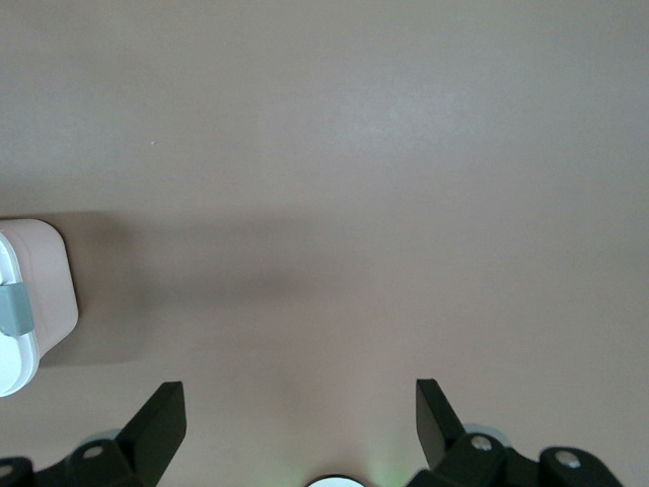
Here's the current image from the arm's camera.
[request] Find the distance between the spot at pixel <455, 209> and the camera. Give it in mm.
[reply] 597mm.
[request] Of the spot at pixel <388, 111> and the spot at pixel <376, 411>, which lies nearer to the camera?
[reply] The spot at pixel <388, 111>.
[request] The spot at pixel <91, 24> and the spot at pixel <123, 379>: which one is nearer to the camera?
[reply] The spot at pixel <91, 24>.
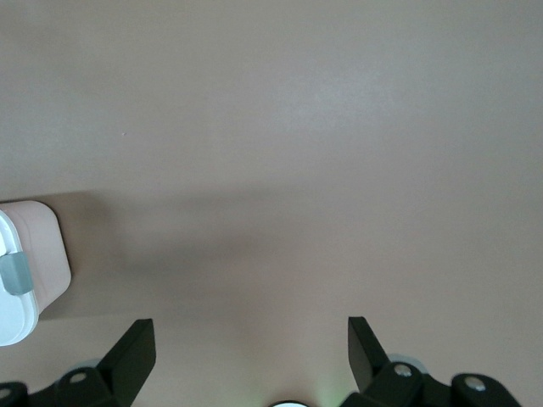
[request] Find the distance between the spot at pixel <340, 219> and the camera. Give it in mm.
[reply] 618mm.
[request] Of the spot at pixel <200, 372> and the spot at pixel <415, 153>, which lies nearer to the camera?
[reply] The spot at pixel <415, 153>.
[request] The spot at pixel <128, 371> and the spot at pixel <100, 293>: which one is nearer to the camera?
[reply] The spot at pixel <128, 371>.
